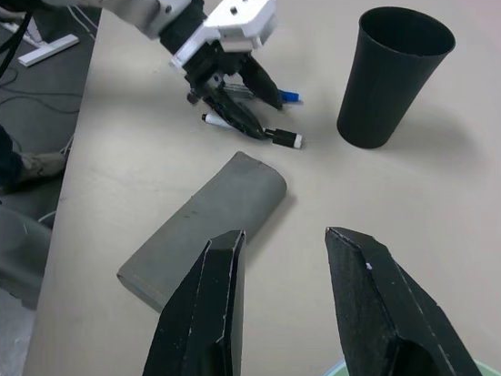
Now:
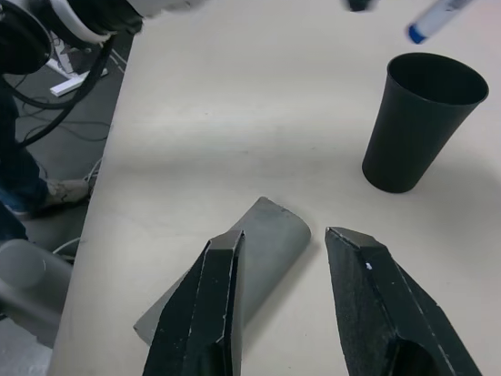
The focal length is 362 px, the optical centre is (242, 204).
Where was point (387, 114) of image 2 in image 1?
[360, 67]
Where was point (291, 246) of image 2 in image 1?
[268, 197]
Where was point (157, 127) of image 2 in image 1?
[133, 88]
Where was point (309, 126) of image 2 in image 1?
[285, 85]
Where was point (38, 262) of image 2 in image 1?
[18, 226]
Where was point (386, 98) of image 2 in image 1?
[359, 51]
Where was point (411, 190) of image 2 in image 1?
[384, 145]
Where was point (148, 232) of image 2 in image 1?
[128, 189]
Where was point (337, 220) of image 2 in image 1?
[314, 176]
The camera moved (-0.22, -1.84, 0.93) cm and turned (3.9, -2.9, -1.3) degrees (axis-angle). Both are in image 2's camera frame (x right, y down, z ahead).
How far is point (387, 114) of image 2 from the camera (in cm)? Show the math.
Match in image 1: (360, 67)
Lens distortion: small
With the camera's turn undone = (360, 67) rotated by (-3.9, 2.9, 1.3) degrees = (380, 95)
Shift in y = 95 - 114 = -19 px
Pixels from centre = 95 - 204 = -109 px
Depth = (focal length · move down - pixels from centre · move ahead) / shift = (362 · (-1.84) - (-109) · 0.93) / (-19) = (-666.08 - (-101.37)) / (-19) = -564.71 / (-19) = 29.7 cm
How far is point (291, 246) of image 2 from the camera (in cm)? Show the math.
Match in image 1: (268, 197)
Lens distortion: small
With the camera's turn undone = (268, 197) rotated by (-3.9, 2.9, 1.3) degrees = (286, 222)
Shift in y = 222 - 246 = -24 px
Pixels from centre = 222 - 204 = 18 px
Depth = (focal length · move down - pixels from centre · move ahead) / shift = (362 · (-1.84) - 18 · 0.93) / (-24) = (-666.08 - 16.74) / (-24) = -682.82 / (-24) = 28.5 cm
